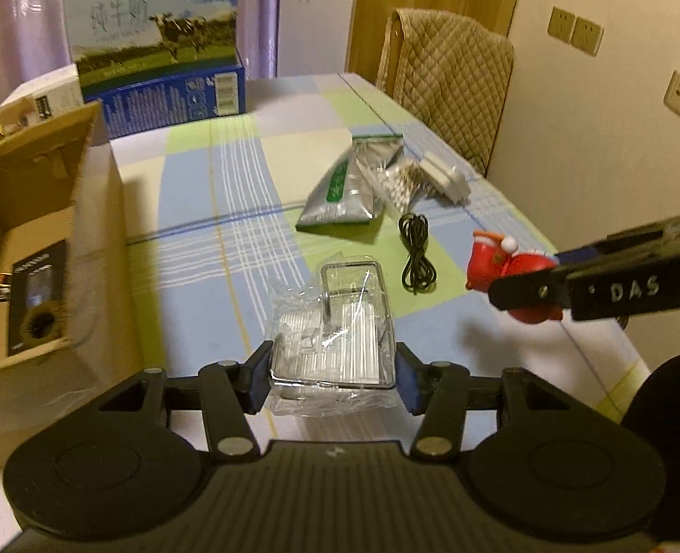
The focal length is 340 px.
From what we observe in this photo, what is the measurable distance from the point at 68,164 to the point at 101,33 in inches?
8.96

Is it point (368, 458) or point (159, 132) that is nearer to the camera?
point (368, 458)

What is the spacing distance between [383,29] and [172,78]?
512mm

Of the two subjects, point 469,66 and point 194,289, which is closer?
point 194,289

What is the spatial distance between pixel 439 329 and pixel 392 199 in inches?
6.64

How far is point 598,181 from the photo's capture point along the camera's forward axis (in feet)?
2.137

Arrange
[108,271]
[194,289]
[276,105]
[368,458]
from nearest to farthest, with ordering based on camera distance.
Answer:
[368,458] < [108,271] < [194,289] < [276,105]

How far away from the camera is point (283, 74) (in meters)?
1.269

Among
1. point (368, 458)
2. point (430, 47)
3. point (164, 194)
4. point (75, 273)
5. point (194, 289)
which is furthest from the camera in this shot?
point (430, 47)

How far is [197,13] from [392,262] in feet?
1.518

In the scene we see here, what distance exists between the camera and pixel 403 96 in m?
0.739

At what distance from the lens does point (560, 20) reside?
0.554 metres

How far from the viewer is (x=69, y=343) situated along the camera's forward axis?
0.363ft

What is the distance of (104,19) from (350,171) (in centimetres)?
45.1

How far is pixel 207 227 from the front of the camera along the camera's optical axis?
0.348 m

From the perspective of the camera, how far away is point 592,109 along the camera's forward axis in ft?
1.947

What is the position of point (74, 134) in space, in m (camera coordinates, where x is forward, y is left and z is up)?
(0.284, 0.314, 0.165)

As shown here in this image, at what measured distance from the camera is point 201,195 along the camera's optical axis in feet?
1.249

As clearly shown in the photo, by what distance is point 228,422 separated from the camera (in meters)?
0.069

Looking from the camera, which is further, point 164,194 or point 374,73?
point 374,73

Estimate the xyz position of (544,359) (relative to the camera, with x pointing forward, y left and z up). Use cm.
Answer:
(27.7, -19.6, -8.1)

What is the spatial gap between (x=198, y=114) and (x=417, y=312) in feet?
1.559

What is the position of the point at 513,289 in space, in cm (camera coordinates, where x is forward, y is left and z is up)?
(17.2, -9.6, -0.8)
